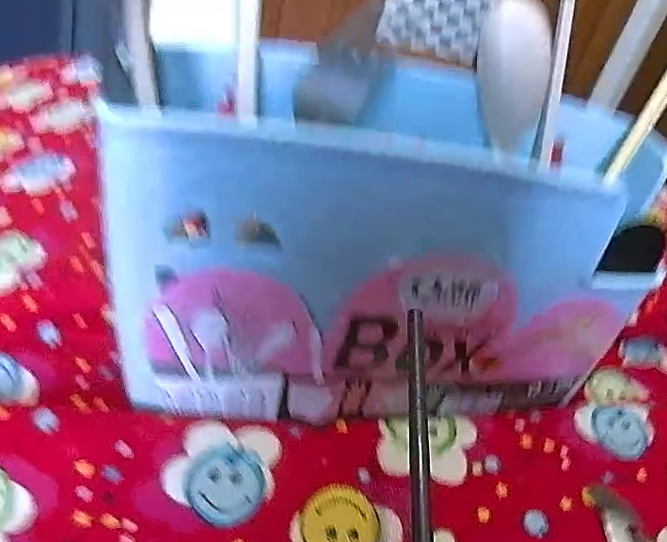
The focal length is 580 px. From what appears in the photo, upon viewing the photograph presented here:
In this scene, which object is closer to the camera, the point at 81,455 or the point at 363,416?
the point at 81,455

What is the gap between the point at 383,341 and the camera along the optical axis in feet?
0.586

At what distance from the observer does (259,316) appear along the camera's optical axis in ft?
0.548

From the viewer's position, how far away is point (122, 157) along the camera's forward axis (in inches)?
5.33

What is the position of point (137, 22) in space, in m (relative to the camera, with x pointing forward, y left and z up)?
(0.129, 0.049, 0.063)

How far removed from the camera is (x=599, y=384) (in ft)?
0.862

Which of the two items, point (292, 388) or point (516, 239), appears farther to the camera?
point (292, 388)

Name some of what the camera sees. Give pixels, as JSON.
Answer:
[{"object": "thin dark chopstick", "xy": [419, 431]}]

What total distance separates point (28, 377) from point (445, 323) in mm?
162

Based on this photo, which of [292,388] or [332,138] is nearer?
[332,138]

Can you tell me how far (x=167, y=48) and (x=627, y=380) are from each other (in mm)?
255

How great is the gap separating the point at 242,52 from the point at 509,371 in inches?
5.65

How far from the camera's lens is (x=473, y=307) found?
17.5cm

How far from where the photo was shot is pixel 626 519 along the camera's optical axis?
181 millimetres

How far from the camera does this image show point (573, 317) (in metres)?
0.188

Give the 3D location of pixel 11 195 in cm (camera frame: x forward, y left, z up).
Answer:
(27.0, 16.7, 4.9)

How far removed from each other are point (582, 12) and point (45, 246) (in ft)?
4.547

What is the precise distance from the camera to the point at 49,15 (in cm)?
92.4
